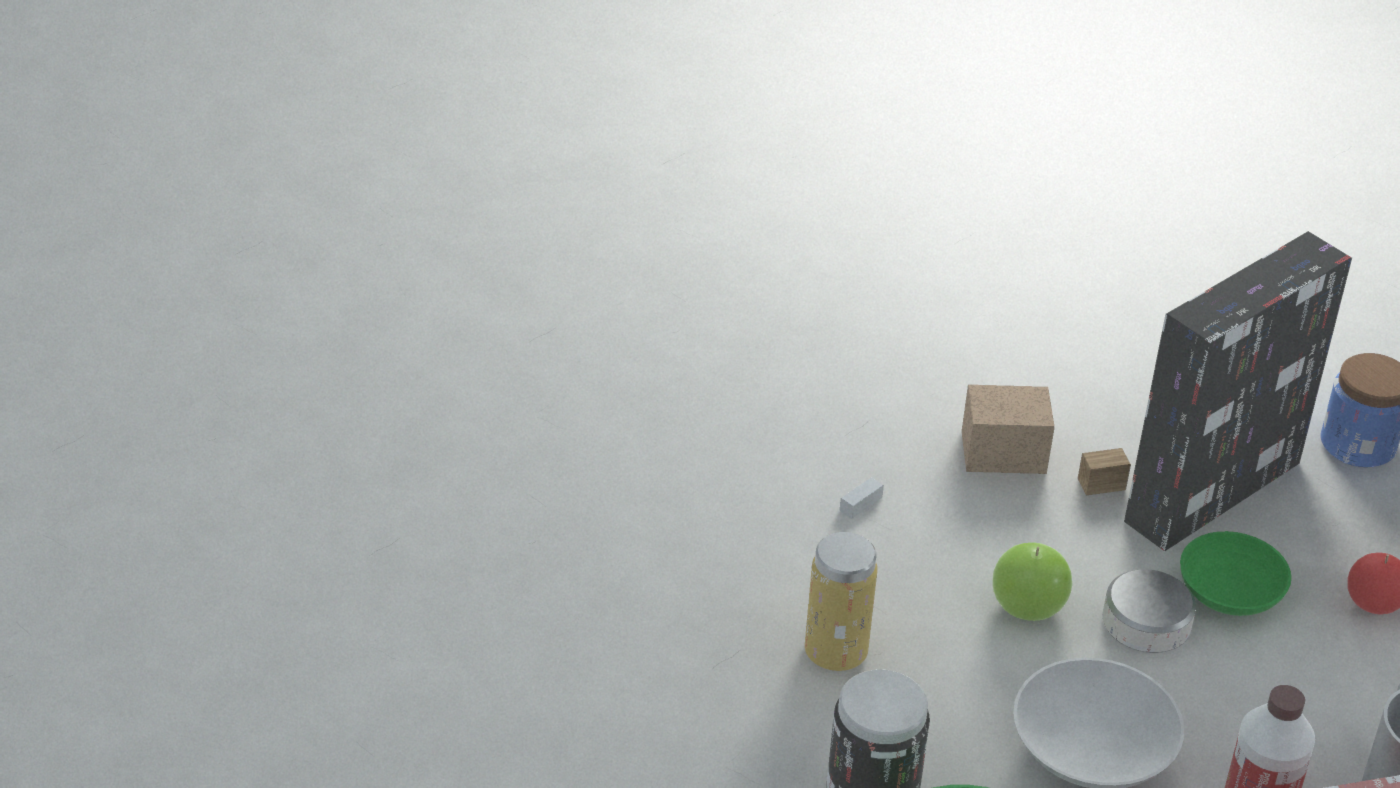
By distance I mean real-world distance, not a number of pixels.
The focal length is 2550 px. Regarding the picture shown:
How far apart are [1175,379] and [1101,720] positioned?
329mm

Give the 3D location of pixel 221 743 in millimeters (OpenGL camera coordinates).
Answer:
(-429, -314, -2288)

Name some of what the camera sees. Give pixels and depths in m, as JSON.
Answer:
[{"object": "jar", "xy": [879, 732], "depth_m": 2.165}, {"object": "box", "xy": [1235, 388], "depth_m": 2.432}]

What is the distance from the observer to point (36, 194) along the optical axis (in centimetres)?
289.9

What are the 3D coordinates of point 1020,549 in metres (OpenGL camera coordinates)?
(0.304, -0.148, -2.420)

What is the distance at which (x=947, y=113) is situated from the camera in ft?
10.14

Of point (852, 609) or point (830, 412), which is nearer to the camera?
point (852, 609)

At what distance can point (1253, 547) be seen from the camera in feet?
8.20

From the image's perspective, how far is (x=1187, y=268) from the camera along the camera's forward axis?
2872 millimetres

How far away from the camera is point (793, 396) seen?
8.790ft

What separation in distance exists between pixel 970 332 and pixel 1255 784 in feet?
2.35

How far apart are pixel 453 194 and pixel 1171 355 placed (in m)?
0.92

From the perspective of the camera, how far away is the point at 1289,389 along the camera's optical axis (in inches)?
99.02

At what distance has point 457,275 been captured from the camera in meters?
2.81

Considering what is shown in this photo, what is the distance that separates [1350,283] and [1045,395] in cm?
48.0

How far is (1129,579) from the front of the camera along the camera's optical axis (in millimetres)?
2439

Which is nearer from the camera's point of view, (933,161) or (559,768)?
(559,768)

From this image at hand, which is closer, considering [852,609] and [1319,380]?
[852,609]
